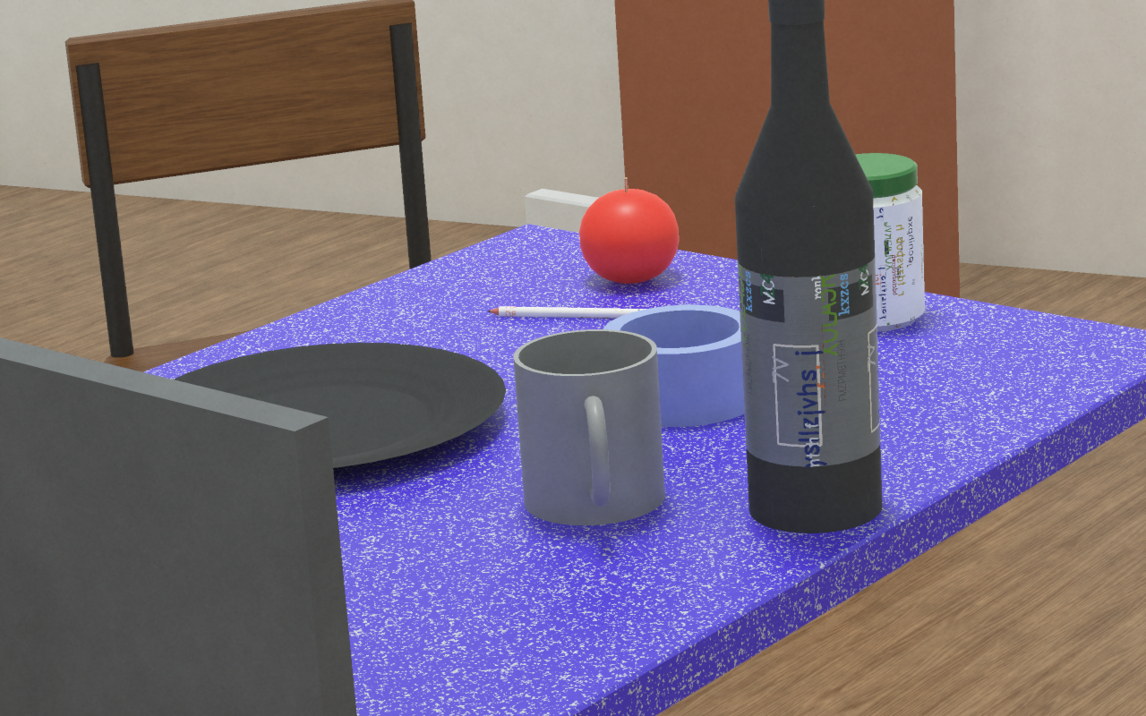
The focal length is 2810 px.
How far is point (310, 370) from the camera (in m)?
1.863
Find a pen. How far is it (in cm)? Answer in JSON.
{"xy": [561, 312], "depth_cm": 196.5}
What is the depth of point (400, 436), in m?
1.748
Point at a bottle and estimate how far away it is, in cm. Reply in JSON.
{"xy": [808, 300], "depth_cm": 152.4}
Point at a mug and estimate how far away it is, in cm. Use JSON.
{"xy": [589, 426], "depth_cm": 155.2}
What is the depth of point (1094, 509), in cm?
394.7
